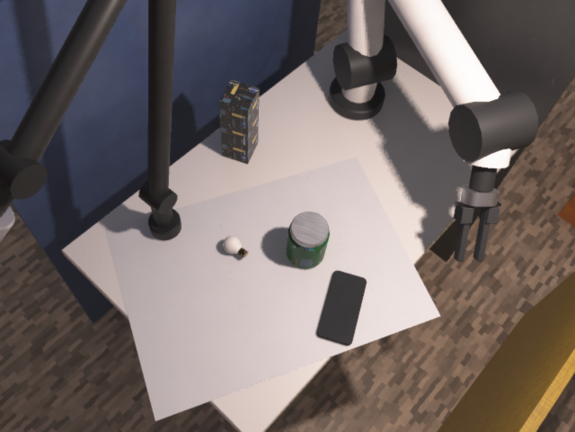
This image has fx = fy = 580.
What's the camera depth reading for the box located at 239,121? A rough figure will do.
Roughly 126 centimeters.
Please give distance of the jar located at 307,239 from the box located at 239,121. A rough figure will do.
Roughly 31 centimeters.
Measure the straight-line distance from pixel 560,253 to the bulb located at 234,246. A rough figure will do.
Roughly 142 centimeters.
